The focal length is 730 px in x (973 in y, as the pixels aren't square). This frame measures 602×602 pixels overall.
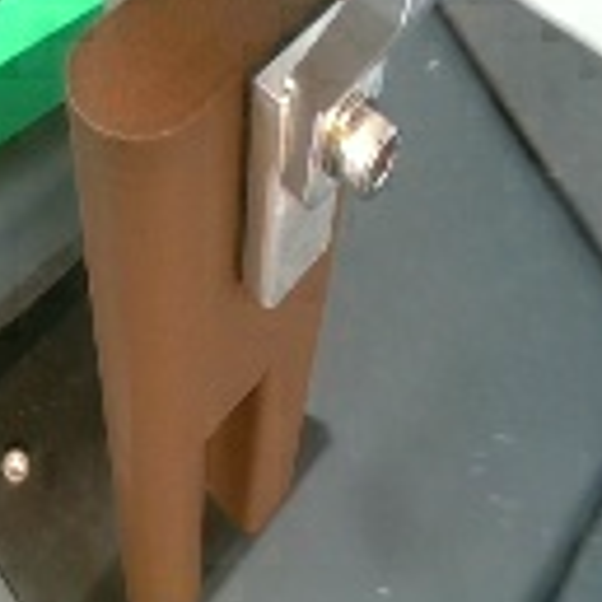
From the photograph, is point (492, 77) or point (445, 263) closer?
point (445, 263)

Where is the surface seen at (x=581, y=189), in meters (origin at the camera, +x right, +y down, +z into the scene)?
(0.152, -0.046, 0.429)

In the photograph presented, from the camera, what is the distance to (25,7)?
0.895 ft

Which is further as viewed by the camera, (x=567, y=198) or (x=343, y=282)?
(x=567, y=198)

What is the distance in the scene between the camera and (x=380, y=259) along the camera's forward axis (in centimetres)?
37.7

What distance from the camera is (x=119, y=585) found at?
0.873 ft

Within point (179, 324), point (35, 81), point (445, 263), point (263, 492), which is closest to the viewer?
point (179, 324)

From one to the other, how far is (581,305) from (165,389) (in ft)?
1.071

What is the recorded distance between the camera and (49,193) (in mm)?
310

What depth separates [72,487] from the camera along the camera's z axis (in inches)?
10.80

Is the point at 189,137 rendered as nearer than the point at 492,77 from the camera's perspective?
Yes

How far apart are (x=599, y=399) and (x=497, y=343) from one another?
0.065 metres

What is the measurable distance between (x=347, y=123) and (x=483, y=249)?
12.05 inches

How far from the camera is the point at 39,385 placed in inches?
10.97

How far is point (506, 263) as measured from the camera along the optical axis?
1.350 feet

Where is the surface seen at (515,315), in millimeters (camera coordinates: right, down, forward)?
(111, 6, 404)

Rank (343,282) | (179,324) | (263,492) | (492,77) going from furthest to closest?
(492,77), (343,282), (263,492), (179,324)

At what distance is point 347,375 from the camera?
35.1 centimetres

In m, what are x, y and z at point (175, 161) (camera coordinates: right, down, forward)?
(-0.021, -0.017, 0.118)

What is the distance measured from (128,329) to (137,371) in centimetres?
1.1

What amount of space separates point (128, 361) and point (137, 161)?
42mm

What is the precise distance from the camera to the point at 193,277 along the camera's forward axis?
14.0cm

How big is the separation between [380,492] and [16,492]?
16.4 cm
